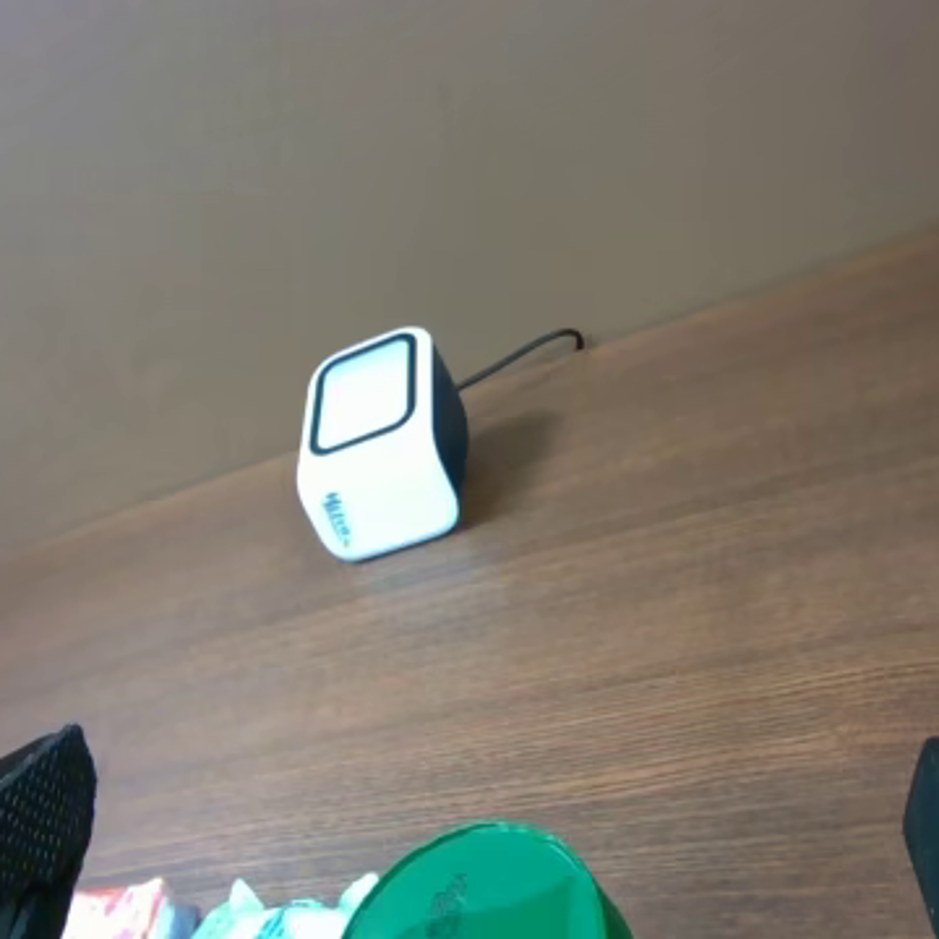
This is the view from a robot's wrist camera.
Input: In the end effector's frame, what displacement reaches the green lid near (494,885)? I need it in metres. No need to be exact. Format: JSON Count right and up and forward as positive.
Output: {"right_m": 0.00, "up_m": -0.09, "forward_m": 0.06}
